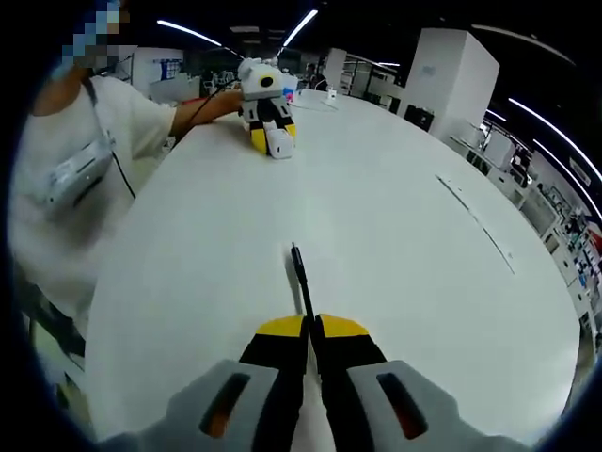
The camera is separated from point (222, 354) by 9.9 cm.
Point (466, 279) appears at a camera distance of 18.3 cm.
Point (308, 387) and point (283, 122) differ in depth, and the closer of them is point (308, 387).
